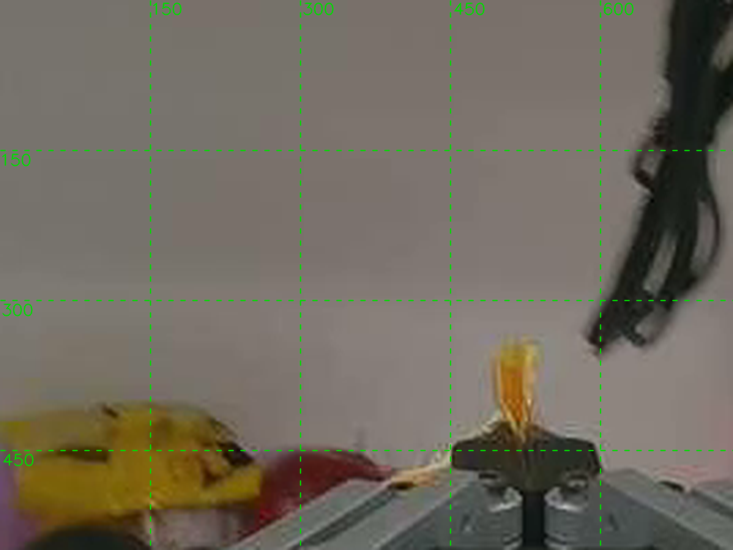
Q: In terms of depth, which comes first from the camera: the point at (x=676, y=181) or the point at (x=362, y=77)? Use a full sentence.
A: Of the point at (x=676, y=181) and the point at (x=362, y=77), the shallower in depth is the point at (x=676, y=181).
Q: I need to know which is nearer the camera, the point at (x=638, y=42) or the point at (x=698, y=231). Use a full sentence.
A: Of the point at (x=638, y=42) and the point at (x=698, y=231), nearest the camera position is the point at (x=698, y=231).
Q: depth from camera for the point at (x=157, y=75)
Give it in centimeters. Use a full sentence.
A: The distance from the camera to the point at (x=157, y=75) is 49.1cm.
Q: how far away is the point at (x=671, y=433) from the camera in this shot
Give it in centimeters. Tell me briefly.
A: The depth of the point at (x=671, y=433) is 60.9cm.
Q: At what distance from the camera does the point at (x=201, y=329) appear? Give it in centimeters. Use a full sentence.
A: The distance from the camera to the point at (x=201, y=329) is 51.7cm.
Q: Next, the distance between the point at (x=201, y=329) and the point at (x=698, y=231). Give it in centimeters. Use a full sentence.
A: A string stretched from the point at (x=201, y=329) to the point at (x=698, y=231) would measure 27.2cm.
